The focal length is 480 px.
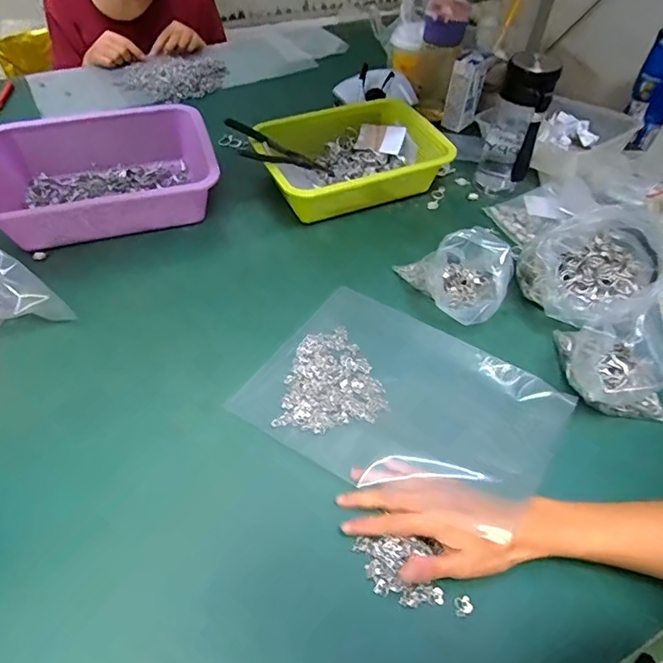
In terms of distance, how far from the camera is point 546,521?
0.388 metres

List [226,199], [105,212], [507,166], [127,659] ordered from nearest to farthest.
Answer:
[127,659]
[105,212]
[226,199]
[507,166]

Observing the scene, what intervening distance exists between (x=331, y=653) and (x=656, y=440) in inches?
14.94

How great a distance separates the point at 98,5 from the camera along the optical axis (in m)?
1.047

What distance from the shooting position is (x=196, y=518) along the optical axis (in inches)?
16.42

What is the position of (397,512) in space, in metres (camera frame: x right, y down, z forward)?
(0.056, 0.155, 0.410)

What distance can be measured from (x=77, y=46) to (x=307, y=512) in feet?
3.875

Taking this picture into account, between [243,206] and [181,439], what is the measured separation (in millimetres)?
375

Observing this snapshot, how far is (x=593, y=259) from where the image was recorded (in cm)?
58.5

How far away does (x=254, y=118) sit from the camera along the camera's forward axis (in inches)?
39.43

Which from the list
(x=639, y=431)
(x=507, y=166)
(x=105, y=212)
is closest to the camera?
(x=639, y=431)

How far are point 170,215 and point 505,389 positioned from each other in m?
0.483

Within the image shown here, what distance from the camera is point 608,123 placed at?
2.685 feet

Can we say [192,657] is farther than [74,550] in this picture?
No

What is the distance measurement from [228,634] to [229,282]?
38.8cm

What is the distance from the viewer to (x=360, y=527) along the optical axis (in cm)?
40.5

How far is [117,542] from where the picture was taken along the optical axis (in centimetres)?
40.1

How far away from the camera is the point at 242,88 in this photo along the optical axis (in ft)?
3.183

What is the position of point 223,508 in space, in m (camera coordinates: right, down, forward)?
(-0.098, 0.159, 0.424)

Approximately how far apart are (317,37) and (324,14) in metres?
1.243

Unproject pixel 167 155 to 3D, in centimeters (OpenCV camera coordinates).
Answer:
(-26.3, -28.1, 76.8)

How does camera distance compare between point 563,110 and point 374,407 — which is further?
point 563,110

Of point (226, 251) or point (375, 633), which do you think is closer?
point (375, 633)
